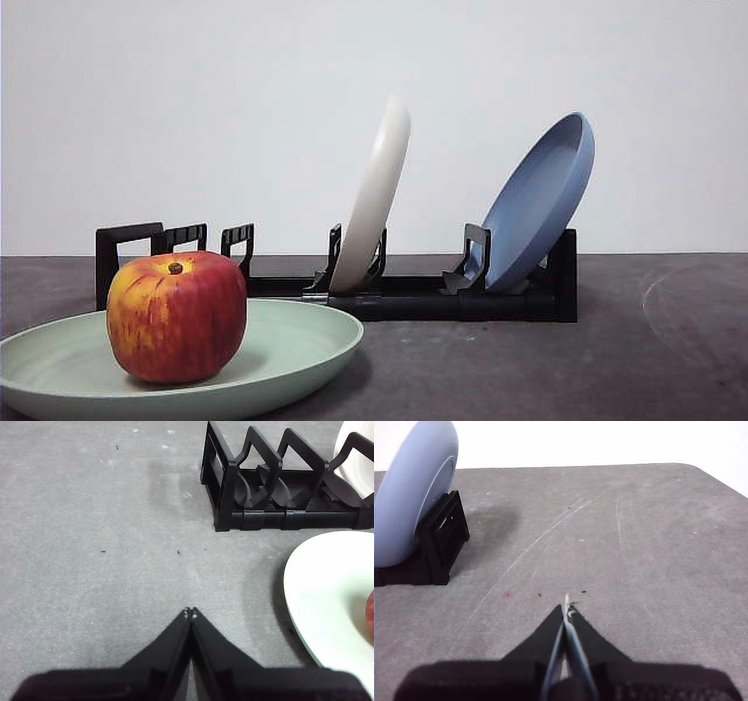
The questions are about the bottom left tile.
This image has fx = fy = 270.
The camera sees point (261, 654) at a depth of 20cm.
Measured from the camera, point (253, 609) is 23cm away.
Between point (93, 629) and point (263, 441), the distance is 26cm.
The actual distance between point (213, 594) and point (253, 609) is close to 4cm.
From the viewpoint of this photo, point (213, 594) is 24cm away.
